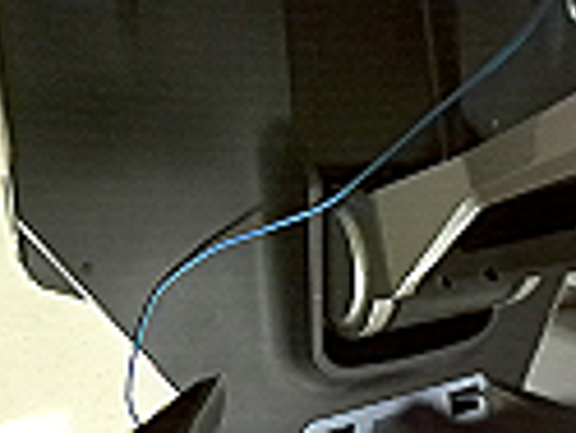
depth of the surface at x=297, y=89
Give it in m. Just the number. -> 0.407
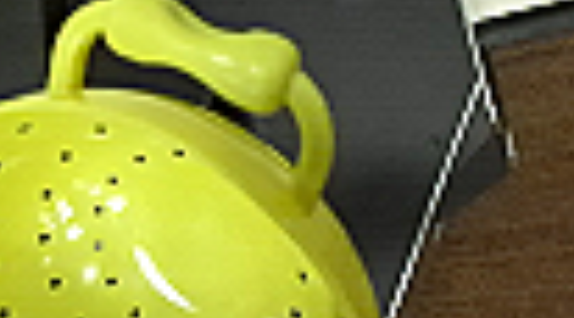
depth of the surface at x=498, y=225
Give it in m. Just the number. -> 0.822
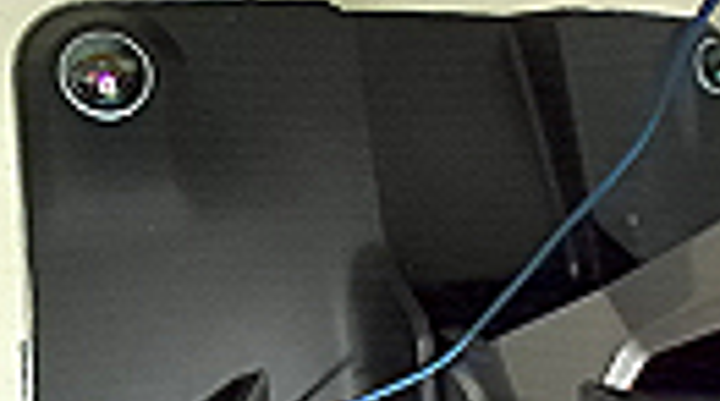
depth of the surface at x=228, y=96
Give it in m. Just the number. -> 0.331
